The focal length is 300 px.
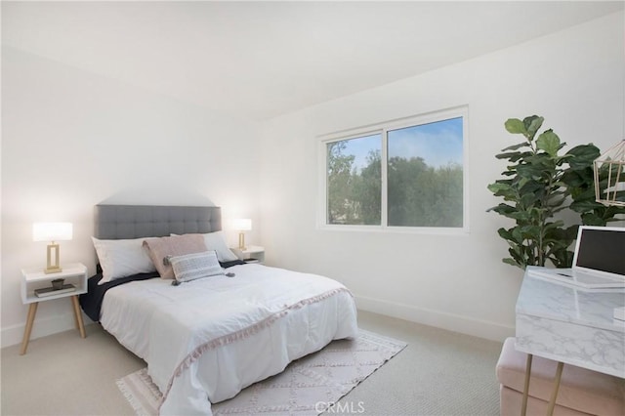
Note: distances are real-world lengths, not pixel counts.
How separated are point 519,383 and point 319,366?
129 cm

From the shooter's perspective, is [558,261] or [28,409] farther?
[558,261]

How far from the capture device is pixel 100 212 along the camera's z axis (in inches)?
122

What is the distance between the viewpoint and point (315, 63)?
2.99 meters

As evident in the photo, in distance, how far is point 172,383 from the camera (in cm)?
164

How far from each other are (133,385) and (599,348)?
2473 mm

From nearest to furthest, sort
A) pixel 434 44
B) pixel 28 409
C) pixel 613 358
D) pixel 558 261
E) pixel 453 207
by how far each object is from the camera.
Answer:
pixel 613 358 < pixel 28 409 < pixel 558 261 < pixel 434 44 < pixel 453 207

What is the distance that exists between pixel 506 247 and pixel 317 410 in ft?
6.89

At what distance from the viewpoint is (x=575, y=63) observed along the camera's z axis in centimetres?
244

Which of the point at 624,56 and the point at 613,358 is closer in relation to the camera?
the point at 613,358

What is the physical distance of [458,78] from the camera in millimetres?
3000

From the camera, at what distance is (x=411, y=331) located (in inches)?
118

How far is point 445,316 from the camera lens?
304cm

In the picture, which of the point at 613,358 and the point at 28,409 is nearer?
the point at 613,358

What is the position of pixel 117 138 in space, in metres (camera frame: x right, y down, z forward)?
(-2.15, -0.77, 3.36)

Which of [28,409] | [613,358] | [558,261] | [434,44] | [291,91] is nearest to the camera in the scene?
[613,358]

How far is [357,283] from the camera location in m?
3.71

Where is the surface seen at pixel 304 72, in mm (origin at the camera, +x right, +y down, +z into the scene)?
(-87, -1413, 3184)

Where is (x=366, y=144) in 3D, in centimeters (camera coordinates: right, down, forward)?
(68, -81, 385)

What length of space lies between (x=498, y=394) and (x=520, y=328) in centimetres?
130

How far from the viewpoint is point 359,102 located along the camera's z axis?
3729 mm

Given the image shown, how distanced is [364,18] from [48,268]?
11.0ft

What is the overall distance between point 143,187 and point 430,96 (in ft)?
11.0
